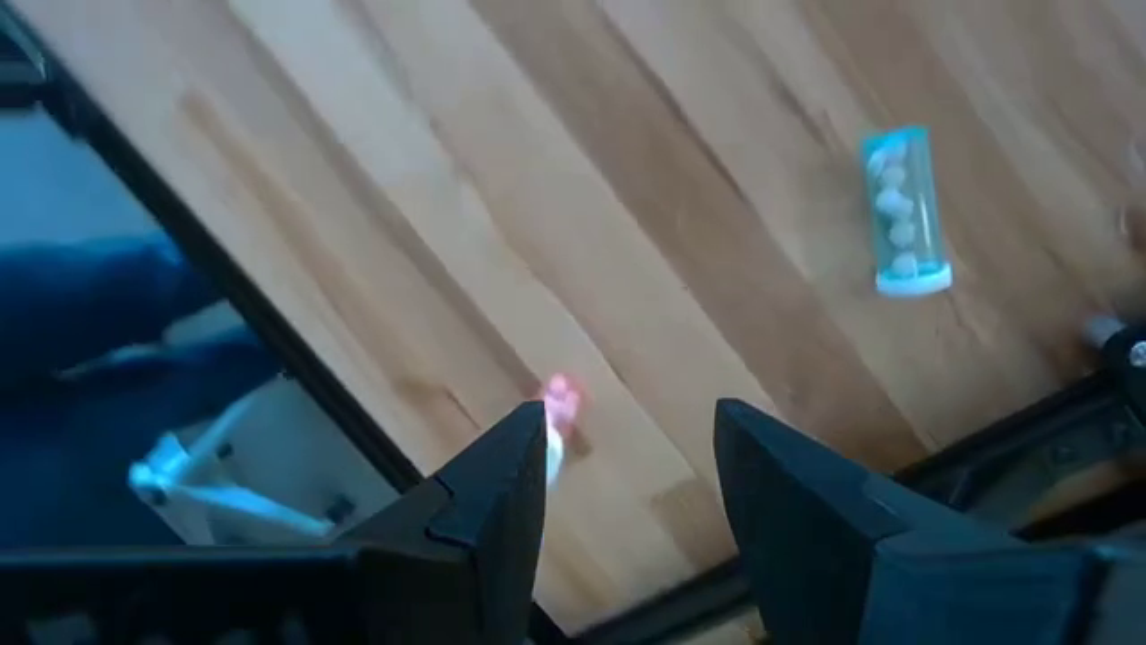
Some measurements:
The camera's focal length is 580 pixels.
### What length does the green bottle @ (903,210) have?
Options: 5.2 in | 1.3 in | 2.6 in | 0.6 in
2.6 in

### Tell me the distance from the camera to the red bottle @ (561,407).
Options: 11.8 in | 25.6 in
11.8 in

### How far into the scene is the green bottle @ (903,210), counting from the camera?
Options: 9.0 in | 18.0 in
9.0 in

